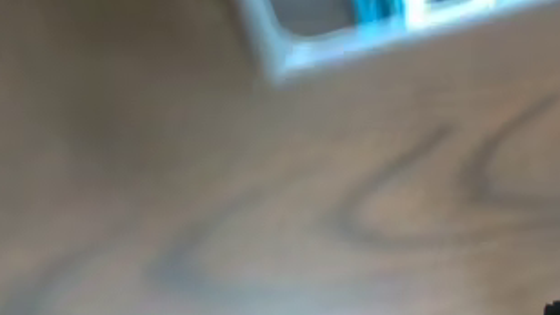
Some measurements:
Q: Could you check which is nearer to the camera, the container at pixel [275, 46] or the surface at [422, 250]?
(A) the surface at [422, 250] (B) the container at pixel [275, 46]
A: B
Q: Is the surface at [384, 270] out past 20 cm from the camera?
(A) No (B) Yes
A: B
